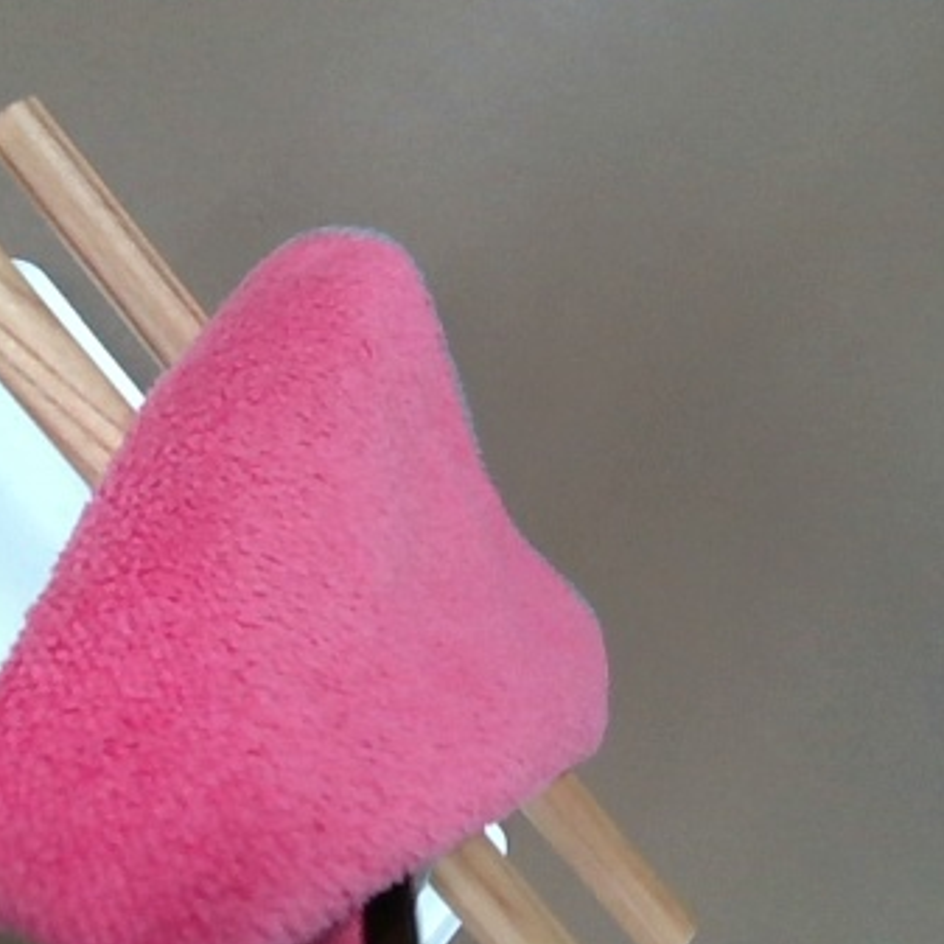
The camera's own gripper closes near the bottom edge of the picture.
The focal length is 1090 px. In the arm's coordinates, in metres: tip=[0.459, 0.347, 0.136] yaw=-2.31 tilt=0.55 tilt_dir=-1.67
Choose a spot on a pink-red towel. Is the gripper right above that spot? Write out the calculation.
Pink-red towel: pixel (301, 662)
Going straight down, the gripper lands at: (268, 918)
Error right in the picture ~ -0.009 m, ignoring height (the point only appears right of the landing spot because of the viewpoint)
Error up in the picture ~ 0.035 m
Picture right, in the arm's axes = (cos(yaw), sin(yaw)) = (cos(-2.31), sin(-2.31)) = (-0.674, -0.739)
Picture up, in the arm's axes = (-sin(yaw), cos(yaw)) = (0.739, -0.674)
Move = error right * picture right + error up * picture up = -0.009 * (-0.674, -0.739) + 0.035 * (0.739, -0.674) = (0.032, -0.017) m
Target = tip + move = (0.459, 0.347) + (0.032, -0.017) = (0.491, 0.330) m
Length of the move = sqrt(0.032**2 + (-0.017)**2) = 0.036 m
Lined up (within 0.02 m)? 0.036 >= 0.02, so no
